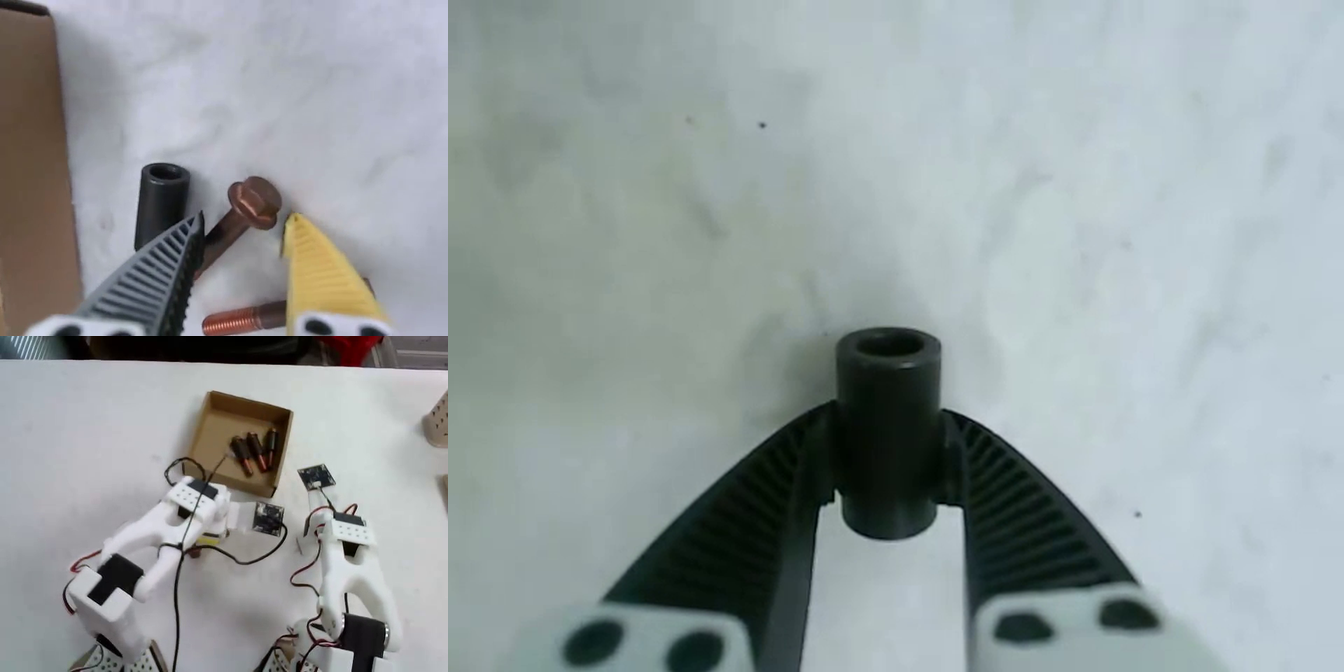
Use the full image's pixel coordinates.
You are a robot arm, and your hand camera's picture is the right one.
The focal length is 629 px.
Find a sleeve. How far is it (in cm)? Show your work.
Position in the image: (889, 375)
Opposite edges: (888, 328), (888, 539)
Size in the image = 539 - 328 = 211 px
Actual size ≈ 4.3 cm
Distance = focal length · actual size / size in the image = 629 · 4.3 / 211 = 12.8 cm
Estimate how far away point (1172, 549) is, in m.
0.163
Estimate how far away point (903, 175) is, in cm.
13.4
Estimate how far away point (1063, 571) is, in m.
0.090
